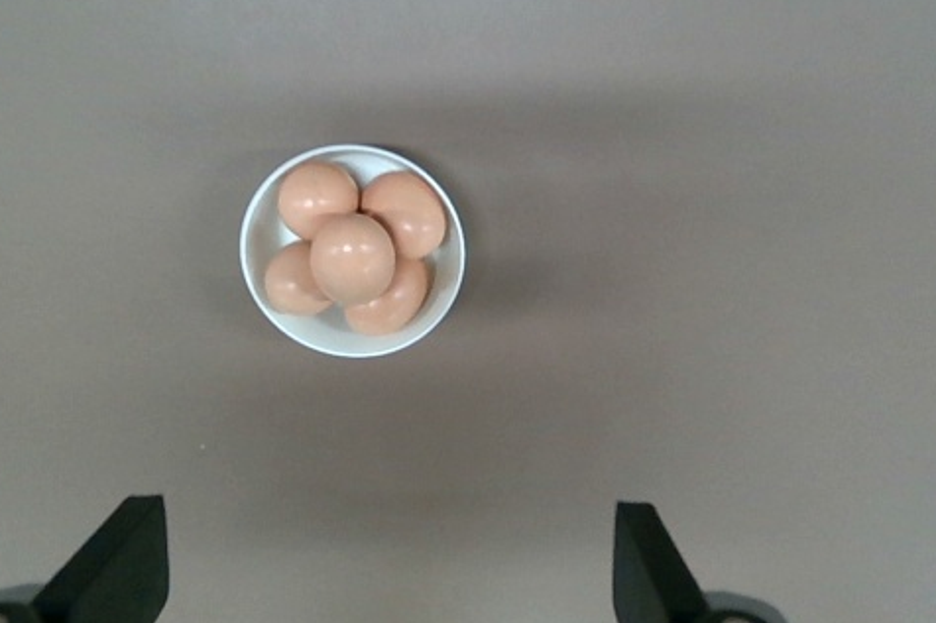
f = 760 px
the egg at (400,199) longest visible dimension = 4.7 cm.
sensor-to-egg at (400,199) distance = 39.6 cm.
the egg at (400,199)–the white bowl at (327,335) distance = 9.1 cm.
camera-to-white bowl at (327,335) distance = 42.6 cm.
the egg at (400,199) grasp width = 3.1 cm.
width across the white bowl at (327,335) = 12.0 cm.
